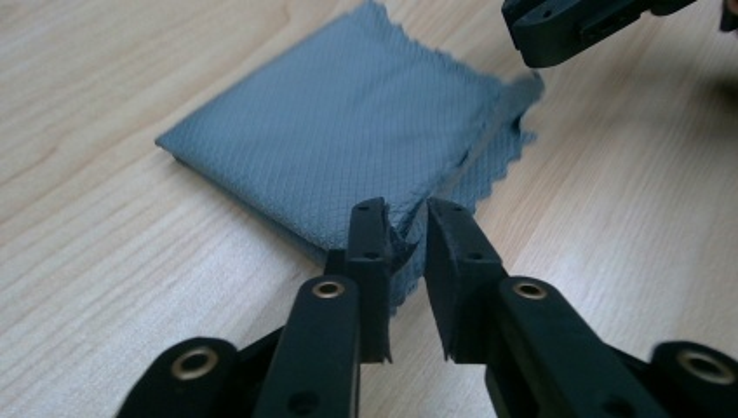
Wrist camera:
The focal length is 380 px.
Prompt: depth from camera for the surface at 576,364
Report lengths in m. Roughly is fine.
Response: Approximately 0.05 m.

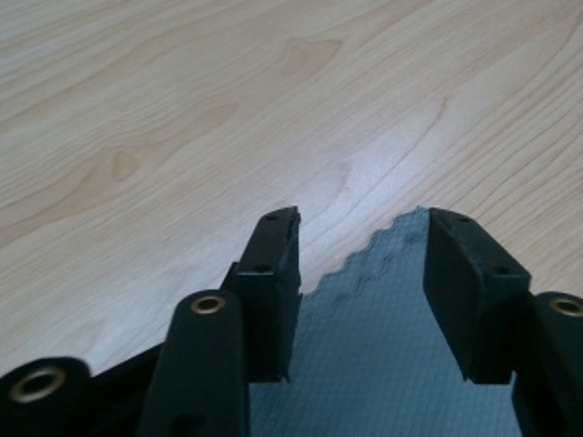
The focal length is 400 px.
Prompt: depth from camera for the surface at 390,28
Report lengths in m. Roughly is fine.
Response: Approximately 0.21 m.

